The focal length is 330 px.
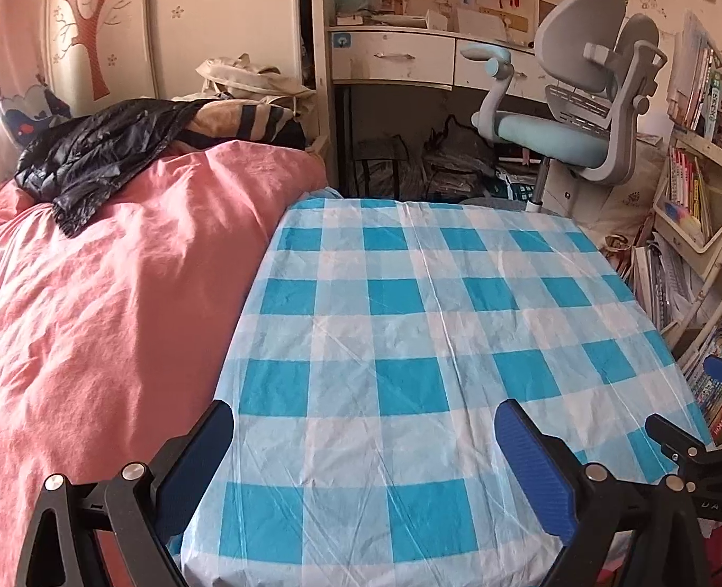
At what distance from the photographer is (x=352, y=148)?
4.950 feet

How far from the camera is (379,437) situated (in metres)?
0.22

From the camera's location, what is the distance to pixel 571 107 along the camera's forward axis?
0.55m

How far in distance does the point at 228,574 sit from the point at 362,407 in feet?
0.53

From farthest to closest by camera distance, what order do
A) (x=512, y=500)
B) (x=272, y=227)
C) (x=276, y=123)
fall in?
(x=276, y=123)
(x=272, y=227)
(x=512, y=500)

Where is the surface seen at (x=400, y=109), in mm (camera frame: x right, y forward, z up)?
(193, 1434, 916)

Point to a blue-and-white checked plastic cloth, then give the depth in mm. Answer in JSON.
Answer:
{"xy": [417, 339], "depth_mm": 296}

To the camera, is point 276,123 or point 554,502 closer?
point 554,502

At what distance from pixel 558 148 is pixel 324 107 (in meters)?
0.71

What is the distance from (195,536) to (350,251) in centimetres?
34.3

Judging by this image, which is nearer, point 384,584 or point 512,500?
point 384,584

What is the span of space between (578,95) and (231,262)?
0.81m

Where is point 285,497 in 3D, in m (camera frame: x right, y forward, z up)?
(-0.051, 0.181, -0.135)

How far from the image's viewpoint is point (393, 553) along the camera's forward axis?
0.15 m

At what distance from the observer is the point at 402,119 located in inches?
57.54

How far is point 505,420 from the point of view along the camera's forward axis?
97mm

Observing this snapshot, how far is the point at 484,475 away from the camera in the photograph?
0.19 meters

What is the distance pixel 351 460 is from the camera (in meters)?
0.21
